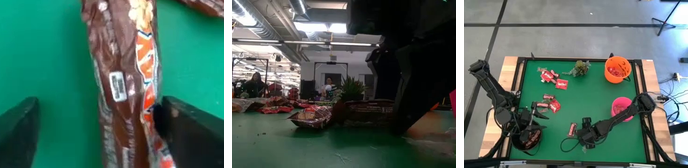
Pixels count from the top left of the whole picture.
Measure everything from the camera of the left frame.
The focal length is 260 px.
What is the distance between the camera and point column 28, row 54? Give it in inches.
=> Approx. 4.1 in
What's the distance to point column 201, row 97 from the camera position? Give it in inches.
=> Approx. 5.0 in
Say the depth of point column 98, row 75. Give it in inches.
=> Approx. 3.6 in
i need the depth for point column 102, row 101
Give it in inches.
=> Approx. 3.7 in
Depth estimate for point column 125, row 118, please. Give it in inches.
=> Approx. 3.7 in
